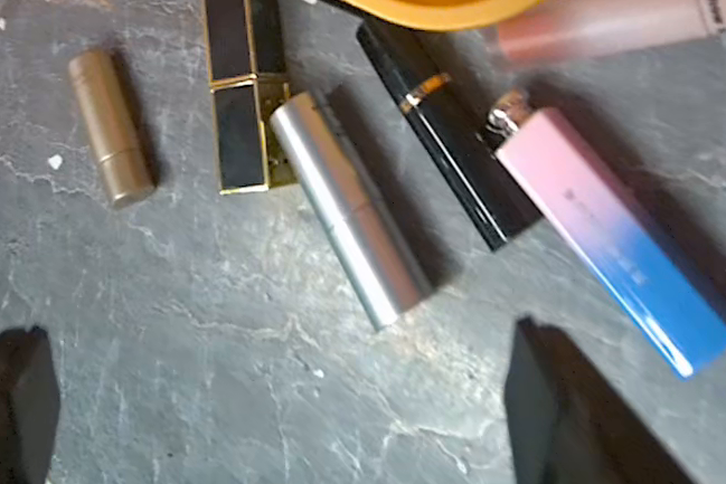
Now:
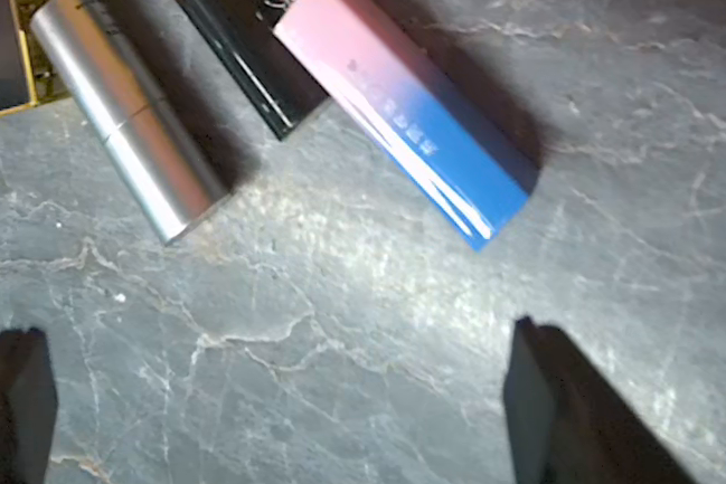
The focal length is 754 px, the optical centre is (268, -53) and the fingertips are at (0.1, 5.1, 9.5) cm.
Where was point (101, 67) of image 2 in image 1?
[330, 164]
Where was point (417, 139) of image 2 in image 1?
[628, 269]
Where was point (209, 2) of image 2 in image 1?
[435, 122]
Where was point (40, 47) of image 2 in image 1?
[276, 139]
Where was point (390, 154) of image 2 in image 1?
[598, 280]
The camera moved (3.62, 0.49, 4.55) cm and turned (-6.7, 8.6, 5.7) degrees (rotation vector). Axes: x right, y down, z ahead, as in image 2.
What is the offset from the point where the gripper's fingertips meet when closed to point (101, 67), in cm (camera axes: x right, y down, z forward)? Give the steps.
In image 1: (330, 164)
Lens distortion: small
Without the rotation = (330, 164) rotated by (6.7, -8.6, -5.7) degrees = (233, 69)
Disparity in x = 233 − 101 = 132 px
Pixels from centre = 233 − 268 = -35 px
Depth = (focal length × move right − pixels from centre × move ahead) / disparity = (754 × 3.62 − (-35) × 4.55) / 132 = (2729.48 − (-159.25)) / 132 = 2888.73 / 132 = 21.9 cm
Right of the camera ≈ -4.9 cm
Down from the camera ≈ 3.3 cm
From the fingertips = (right, down, depth) − fingertips = (-4.9, 3.3, 21.9) − (0.1, 5.1, 9.5) = (-5.0, -1.8, 12.4) cm
Would the fingertips close on that exact spot? no
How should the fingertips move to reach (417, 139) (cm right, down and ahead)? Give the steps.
In image 1: (628, 269)
Lens distortion: small
Without the rotation = (628, 269) rotated by (6.7, -8.6, -5.7) degrees = (510, 126)
Disparity in x = 510 − 417 = 93 px
Pixels from centre = 510 − 268 = 242 px
Depth = (focal length × move right − pixels from centre × move ahead) / disparity = (754 × 3.62 − 242 × 4.55) / 93 = (2729.48 − 1101.1) / 93 = 1628.38 / 93 = 17.5 cm
Right of the camera ≈ 3.5 cm
Down from the camera ≈ 4.2 cm
From the fingertips = (right, down, depth) − fingertips = (3.5, 4.2, 17.5) − (0.1, 5.1, 9.5) = (3.4, -0.9, 8.0) cm
Would the fingertips close on that exact spot? no
